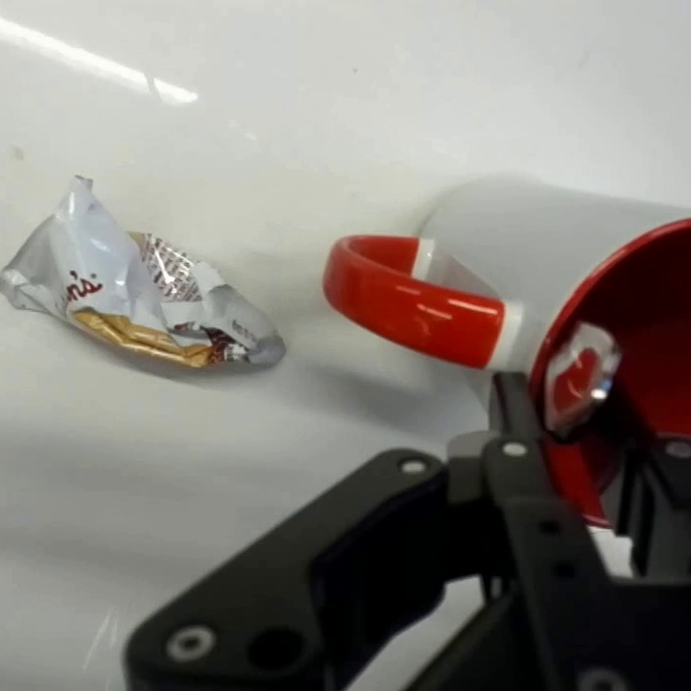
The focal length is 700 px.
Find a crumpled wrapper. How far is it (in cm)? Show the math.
Location: (131, 279)
Opposite edges: (35, 230), (220, 364)
Apparent size = √((220 - 35)² + (364 - 230)²) = 228 px
Actual size ≈ 7.0 cm
Distance = focal length × actual size / apparent size = 700 × 7.0 / 228 = 21.5 cm
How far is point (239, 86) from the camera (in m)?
0.240
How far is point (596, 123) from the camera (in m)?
0.269
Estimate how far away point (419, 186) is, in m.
0.265
